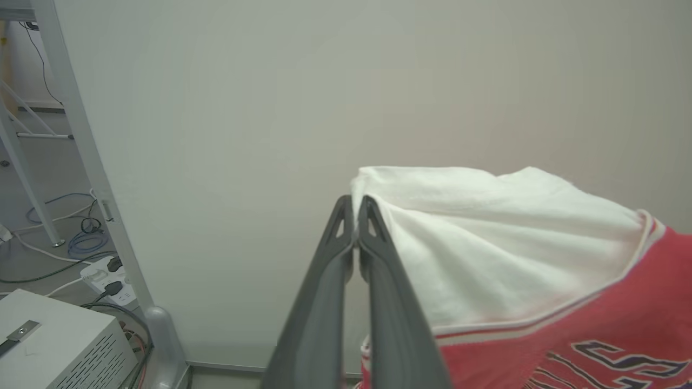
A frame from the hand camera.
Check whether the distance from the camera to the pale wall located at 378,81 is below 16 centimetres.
No

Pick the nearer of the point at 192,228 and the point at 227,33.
point at 227,33

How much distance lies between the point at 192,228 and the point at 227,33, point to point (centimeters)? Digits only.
24.2

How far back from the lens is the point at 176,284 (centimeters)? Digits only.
39.3

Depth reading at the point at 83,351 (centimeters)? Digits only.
44.2

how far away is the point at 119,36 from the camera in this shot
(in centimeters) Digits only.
24.6

